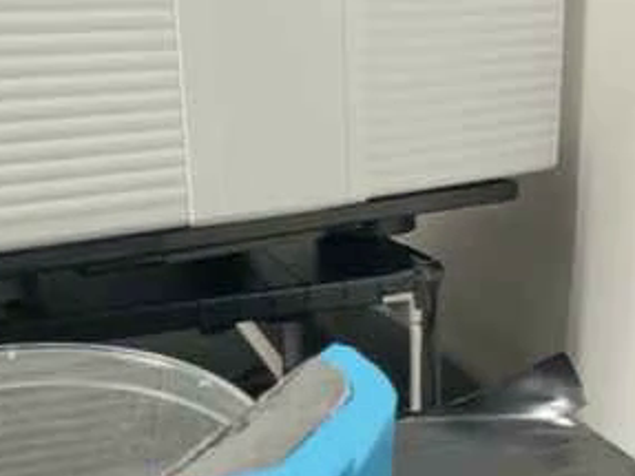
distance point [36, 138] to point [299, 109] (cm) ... 10.3
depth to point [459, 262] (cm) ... 63.1
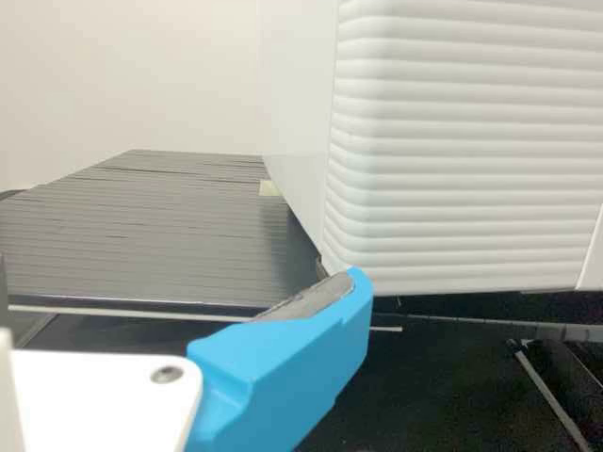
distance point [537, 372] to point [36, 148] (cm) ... 96.0
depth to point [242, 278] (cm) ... 30.7
